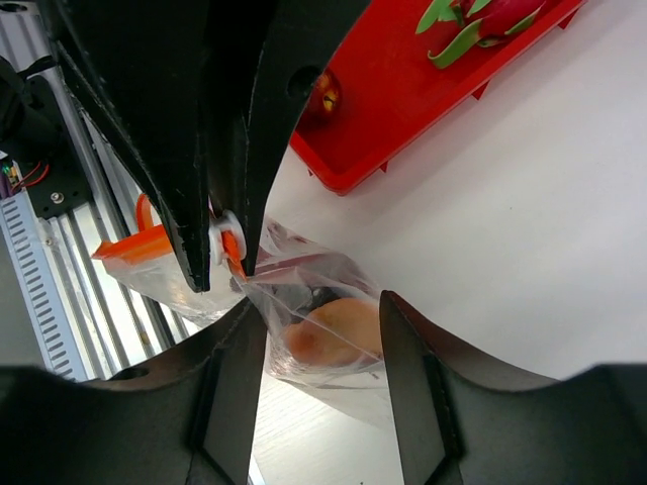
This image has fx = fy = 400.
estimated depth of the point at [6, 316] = 459 millimeters.
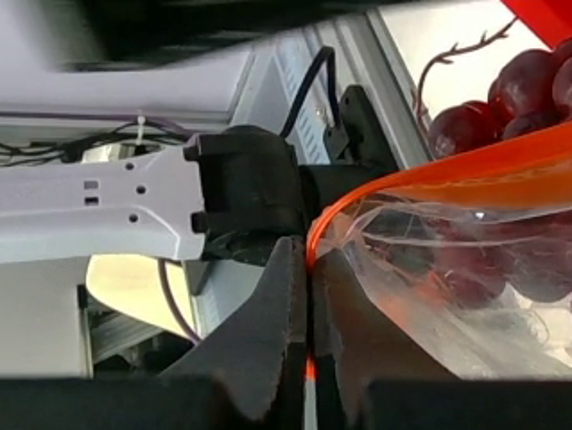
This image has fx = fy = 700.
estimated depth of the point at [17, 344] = 2245 millimeters.
